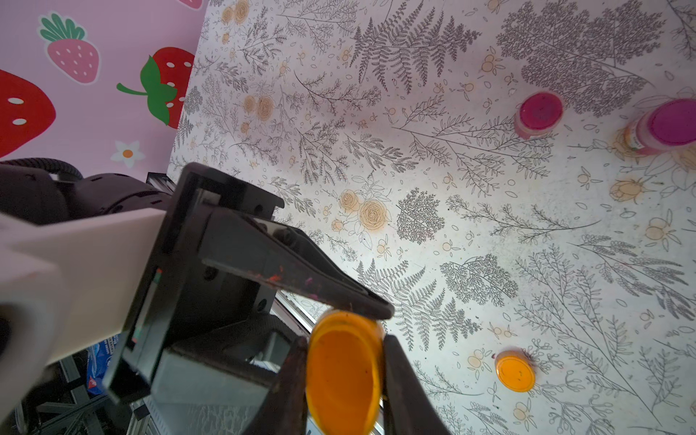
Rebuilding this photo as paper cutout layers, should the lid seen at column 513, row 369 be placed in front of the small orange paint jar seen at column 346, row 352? No
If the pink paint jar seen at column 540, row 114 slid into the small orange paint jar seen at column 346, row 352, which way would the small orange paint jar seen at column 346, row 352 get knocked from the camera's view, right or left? Left
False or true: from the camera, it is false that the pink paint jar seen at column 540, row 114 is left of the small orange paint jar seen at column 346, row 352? True
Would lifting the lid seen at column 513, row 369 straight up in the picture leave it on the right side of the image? Yes
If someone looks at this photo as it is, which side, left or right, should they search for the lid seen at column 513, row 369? Right
